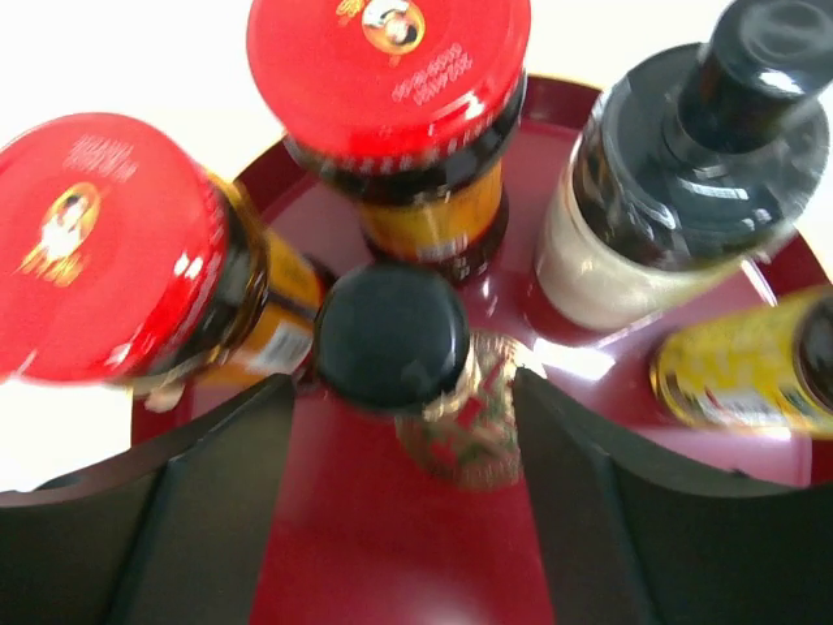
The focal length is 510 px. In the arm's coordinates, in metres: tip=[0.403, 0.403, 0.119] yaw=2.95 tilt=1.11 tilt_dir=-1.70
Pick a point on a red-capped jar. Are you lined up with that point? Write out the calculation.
Red-capped jar: pixel (146, 276)
Going straight down, the gripper lands at: (401, 383)
Gap right in the picture ≈ -0.046 m
Gap up in the picture ≈ 0.018 m
Picture right, in the arm's axes = (cos(yaw), sin(yaw)) = (cos(2.95), sin(2.95)) = (-0.982, 0.190)
Picture up, in the arm's axes = (-sin(yaw), cos(yaw)) = (-0.190, -0.982)
Move = gap right * picture right + gap up * picture up = -0.046 * (-0.982, 0.190) + 0.018 * (-0.190, -0.982) = (0.042, -0.026) m
Goal = tip + move = (0.403, 0.403) + (0.042, -0.026) = (0.445, 0.377) m
Distance to move = sqrt(0.042^2 + (-0.026)^2) = 0.049 m
Lined up (within 0.02 m)? 0.049 >= 0.02, so no
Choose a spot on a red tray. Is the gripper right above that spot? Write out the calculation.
Red tray: pixel (378, 543)
Going straight down, the gripper lands at: (401, 383)
Gap right in the picture ≈ -0.026 m
Gap up in the picture ≈ -0.060 m
Picture right, in the arm's axes = (cos(yaw), sin(yaw)) = (cos(2.95), sin(2.95)) = (-0.982, 0.190)
Picture up, in the arm's axes = (-sin(yaw), cos(yaw)) = (-0.190, -0.982)
Move = gap right * picture right + gap up * picture up = -0.026 * (-0.982, 0.190) + (-0.060) * (-0.190, -0.982) = (0.037, 0.054) m
Goal = tip + move = (0.403, 0.403) + (0.037, 0.054) = (0.440, 0.457) m
Distance to move = sqrt(0.037^2 + 0.054^2) = 0.065 m
Lined up (within 0.02 m)? 0.065 >= 0.02, so no
